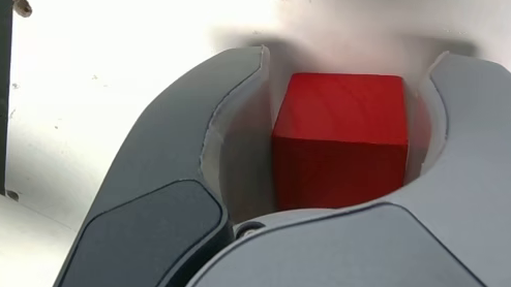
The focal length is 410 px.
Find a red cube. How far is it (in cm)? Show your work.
Pixel: (338, 138)
Opposite edges: (272, 141), (407, 141)
Span in the image = 407 - 272 = 135 px
Physical span ≈ 4.0 cm
Distance = focal length * physical span / span in the image = 410 * 4.0 / 135 = 12.1 cm
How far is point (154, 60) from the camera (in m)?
0.166
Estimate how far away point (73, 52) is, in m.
0.173
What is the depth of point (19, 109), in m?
0.200
